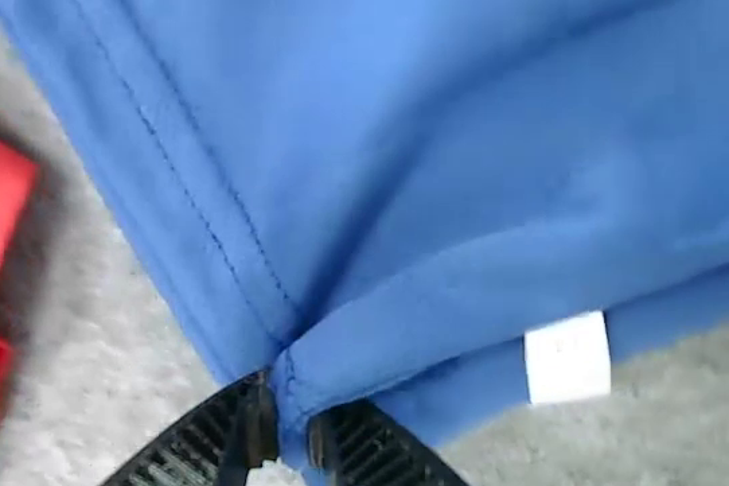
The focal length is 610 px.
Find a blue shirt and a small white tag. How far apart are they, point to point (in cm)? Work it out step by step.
Blue shirt: pixel (439, 175), depth ≈ 11.2 cm
Small white tag: pixel (566, 357), depth ≈ 11.8 cm
Difference across the image ≈ 4.3 cm
Depth difference = 11.8 - 11.2 = 0.6 cm
Straight-line distance = √(difference across the image² + depth difference²) = √(4.3² + 0.6²) = 4.3 cm
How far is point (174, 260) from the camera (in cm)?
12.2
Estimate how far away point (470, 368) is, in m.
0.12
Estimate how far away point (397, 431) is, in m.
0.11
